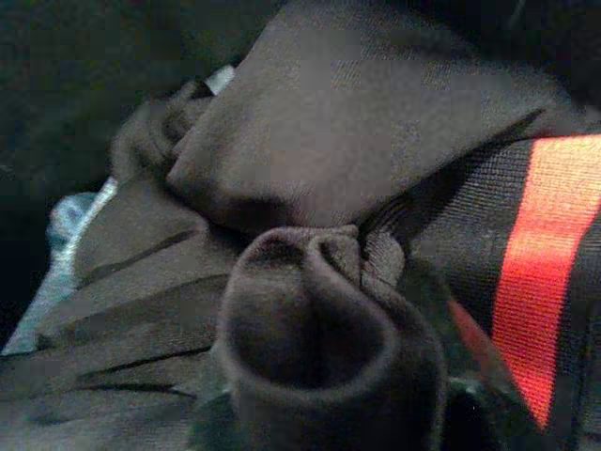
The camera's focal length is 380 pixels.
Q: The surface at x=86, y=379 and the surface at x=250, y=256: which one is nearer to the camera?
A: the surface at x=250, y=256
